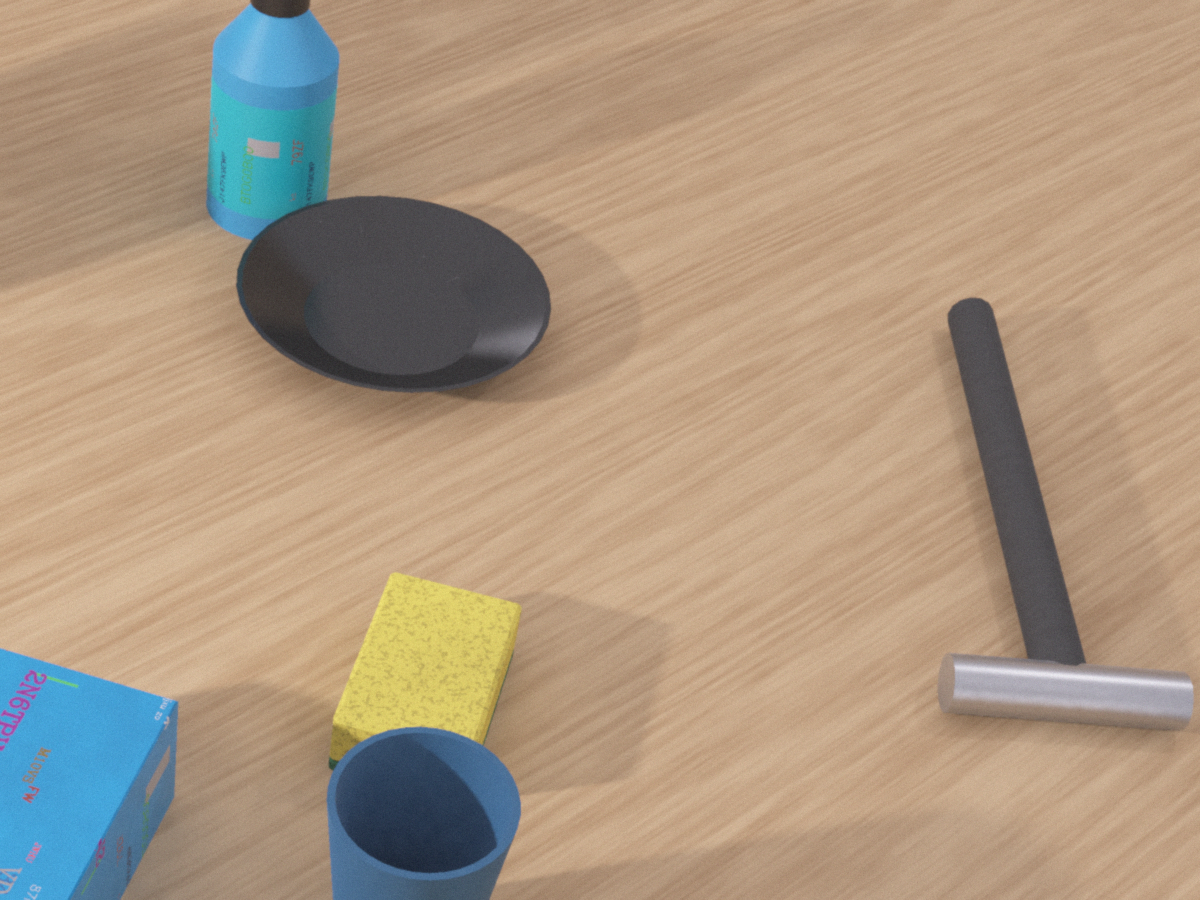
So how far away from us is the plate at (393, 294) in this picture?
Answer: Approx. 116 centimetres.
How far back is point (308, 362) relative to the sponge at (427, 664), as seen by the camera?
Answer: Approx. 15 centimetres.
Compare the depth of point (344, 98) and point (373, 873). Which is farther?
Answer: Point (344, 98).
